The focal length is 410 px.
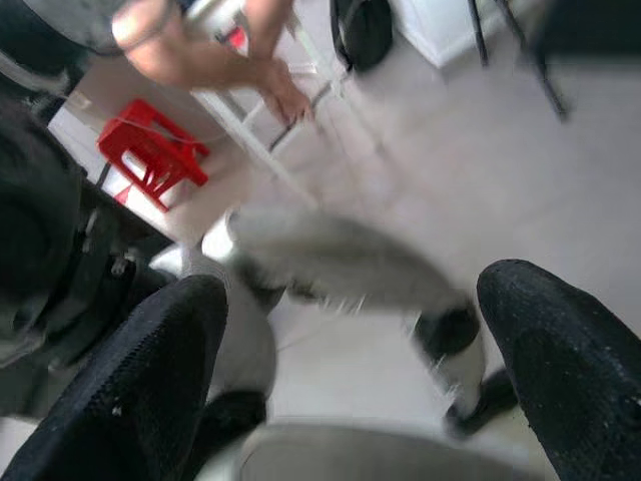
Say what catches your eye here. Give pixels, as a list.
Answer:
- red stool (150, 150)

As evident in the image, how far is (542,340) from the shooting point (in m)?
0.075

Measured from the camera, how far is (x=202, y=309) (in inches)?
3.39

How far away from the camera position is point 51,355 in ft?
0.606

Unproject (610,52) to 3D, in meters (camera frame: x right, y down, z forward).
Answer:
(0.652, -0.418, 0.918)

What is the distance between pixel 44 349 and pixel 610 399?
21.3 cm

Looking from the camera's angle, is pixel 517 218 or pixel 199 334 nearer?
pixel 199 334

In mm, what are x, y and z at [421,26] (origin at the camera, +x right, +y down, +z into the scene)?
(302, -642, 1232)

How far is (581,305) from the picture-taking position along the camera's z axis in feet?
0.234

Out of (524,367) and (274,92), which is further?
(274,92)

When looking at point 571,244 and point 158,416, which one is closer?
point 158,416

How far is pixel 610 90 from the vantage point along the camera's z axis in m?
0.905

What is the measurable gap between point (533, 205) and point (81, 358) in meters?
0.901

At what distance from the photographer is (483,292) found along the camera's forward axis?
0.099 meters

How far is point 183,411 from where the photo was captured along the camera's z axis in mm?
75

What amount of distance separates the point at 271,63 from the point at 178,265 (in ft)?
2.687

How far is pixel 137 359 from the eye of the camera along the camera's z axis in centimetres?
6.5

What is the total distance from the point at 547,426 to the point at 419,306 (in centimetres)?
36.7
